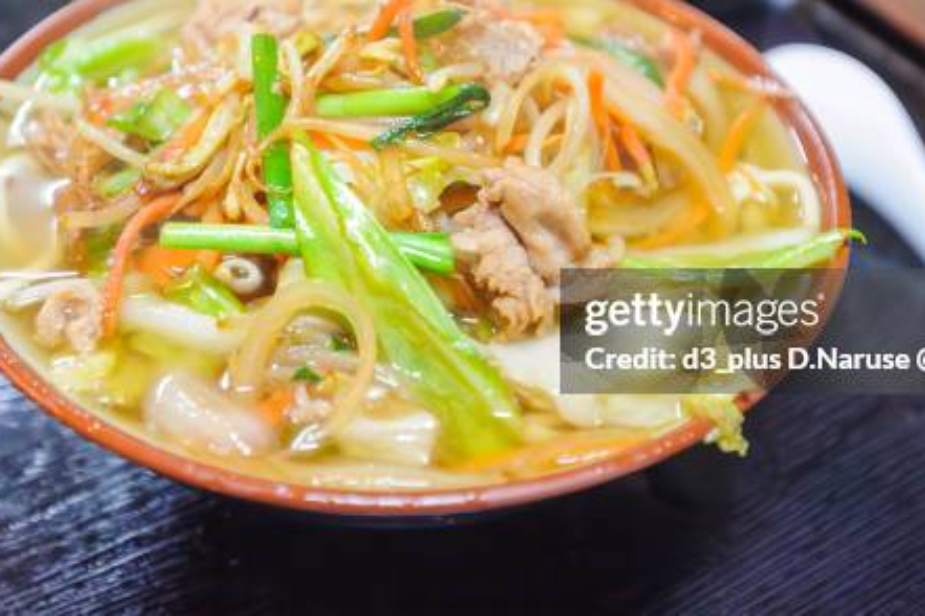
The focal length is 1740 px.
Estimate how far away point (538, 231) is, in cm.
37.0
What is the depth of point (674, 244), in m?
0.40
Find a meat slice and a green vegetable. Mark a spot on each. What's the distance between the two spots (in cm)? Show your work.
Meat slice: at (521, 244), depth ≈ 37.0 cm
Green vegetable: at (401, 311), depth ≈ 36.3 cm
Difference in the image plane ≈ 2.9 cm
Depth difference = 37.0 − 36.3 = 0.7 cm
Total distance = √(difference in the image plane² + depth difference²) = √(2.9² + 0.7²) = 3.0 cm
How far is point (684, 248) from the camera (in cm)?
39.9
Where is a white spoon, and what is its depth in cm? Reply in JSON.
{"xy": [913, 191], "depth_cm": 45.3}
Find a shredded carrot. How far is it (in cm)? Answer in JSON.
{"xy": [554, 453], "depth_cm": 35.4}
